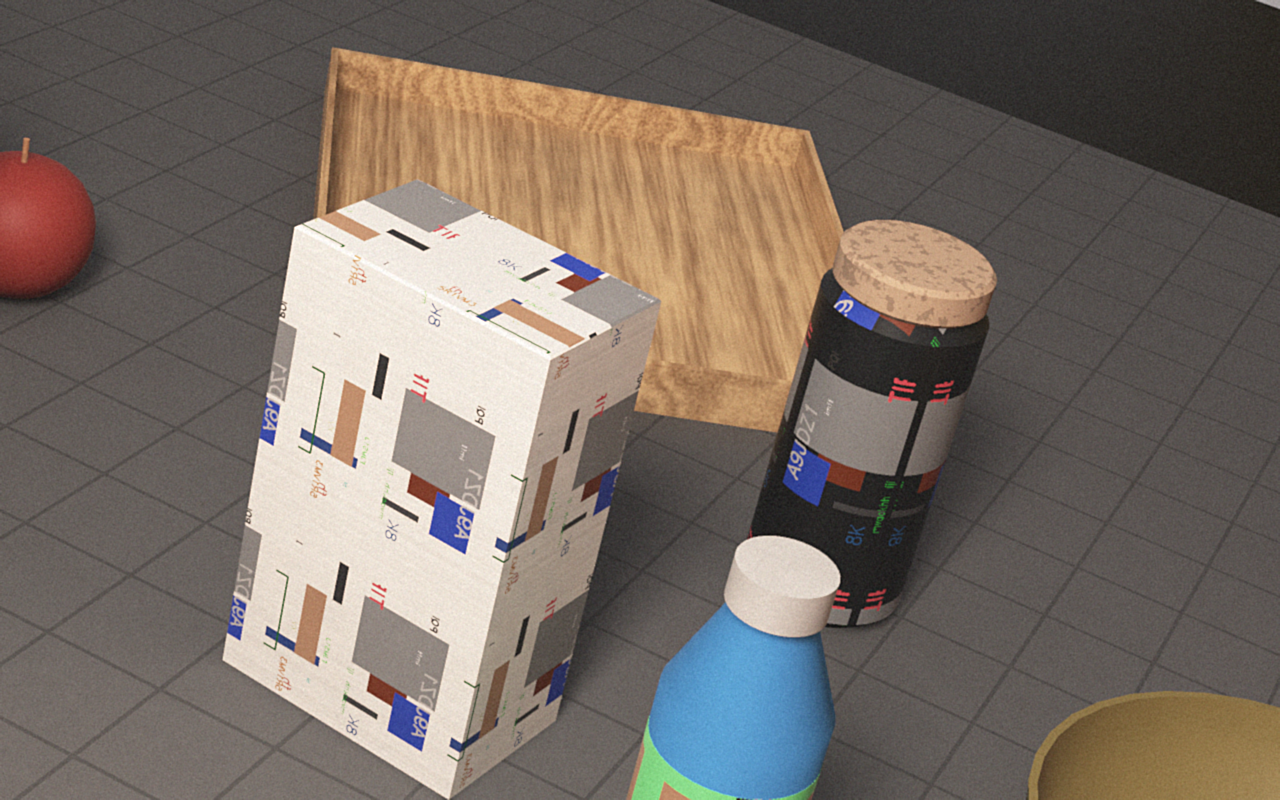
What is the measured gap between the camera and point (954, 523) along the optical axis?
101.7cm

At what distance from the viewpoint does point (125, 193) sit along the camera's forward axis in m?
1.11

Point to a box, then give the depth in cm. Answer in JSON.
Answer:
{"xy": [433, 478], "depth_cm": 74.6}

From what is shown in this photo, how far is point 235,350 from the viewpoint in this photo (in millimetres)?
1010

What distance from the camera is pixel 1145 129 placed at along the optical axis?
427.6 cm

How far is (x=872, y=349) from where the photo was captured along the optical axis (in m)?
0.86

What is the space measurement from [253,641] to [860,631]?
0.24 meters

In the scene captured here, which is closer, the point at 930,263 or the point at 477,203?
the point at 930,263

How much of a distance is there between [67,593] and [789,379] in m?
0.38

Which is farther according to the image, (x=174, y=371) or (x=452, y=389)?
(x=174, y=371)

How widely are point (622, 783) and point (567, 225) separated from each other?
1.391ft

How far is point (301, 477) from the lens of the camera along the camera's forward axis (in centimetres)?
77.7

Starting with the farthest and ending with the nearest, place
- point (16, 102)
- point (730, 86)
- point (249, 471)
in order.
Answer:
point (730, 86)
point (16, 102)
point (249, 471)

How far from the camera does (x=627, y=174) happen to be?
1.25 m

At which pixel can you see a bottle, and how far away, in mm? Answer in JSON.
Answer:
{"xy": [748, 687], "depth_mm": 664}

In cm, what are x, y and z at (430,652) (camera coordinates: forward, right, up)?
(77.0, -6.7, -8.1)

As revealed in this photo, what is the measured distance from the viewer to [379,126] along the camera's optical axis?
4.043 feet

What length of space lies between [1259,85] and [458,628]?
412.3 centimetres

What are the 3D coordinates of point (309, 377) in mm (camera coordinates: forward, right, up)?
(761, -104, 7)
